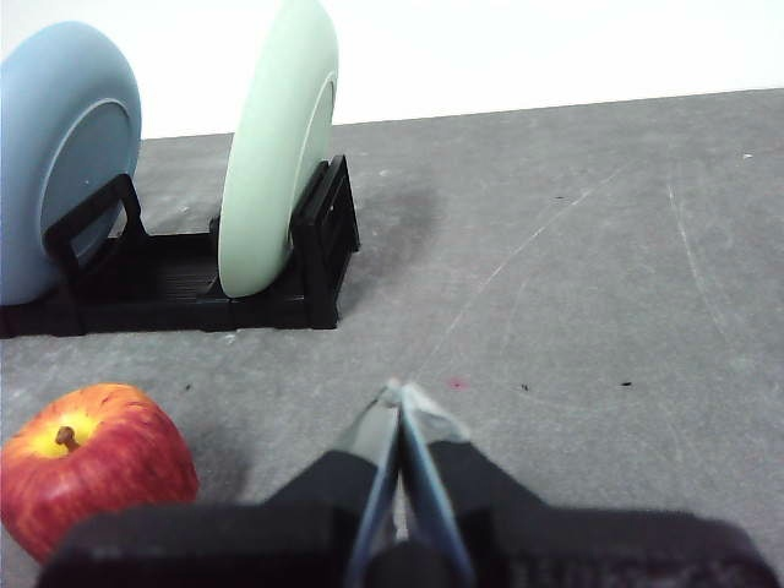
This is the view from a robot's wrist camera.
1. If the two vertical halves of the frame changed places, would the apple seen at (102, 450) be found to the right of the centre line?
yes
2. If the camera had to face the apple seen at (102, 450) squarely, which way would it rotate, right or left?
left
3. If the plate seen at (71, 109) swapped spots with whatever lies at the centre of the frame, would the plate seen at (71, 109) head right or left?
right
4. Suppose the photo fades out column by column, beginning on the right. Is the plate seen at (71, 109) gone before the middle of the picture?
no
